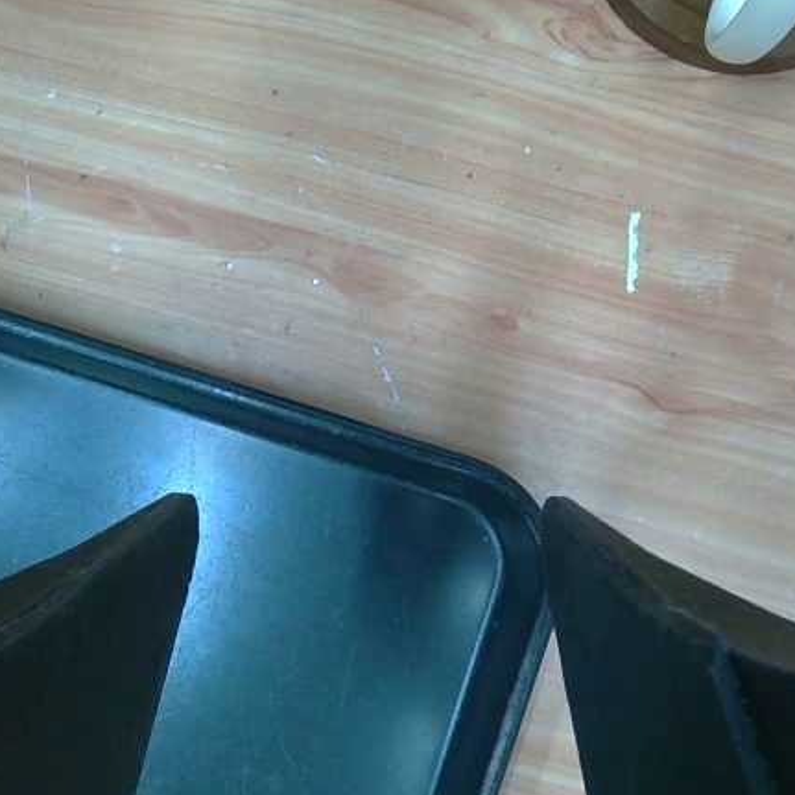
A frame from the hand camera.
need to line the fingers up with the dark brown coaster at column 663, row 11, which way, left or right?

right

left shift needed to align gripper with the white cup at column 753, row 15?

no

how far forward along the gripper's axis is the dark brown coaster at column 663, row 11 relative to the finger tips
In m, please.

0.159

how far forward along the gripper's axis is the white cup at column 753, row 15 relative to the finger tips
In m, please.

0.105

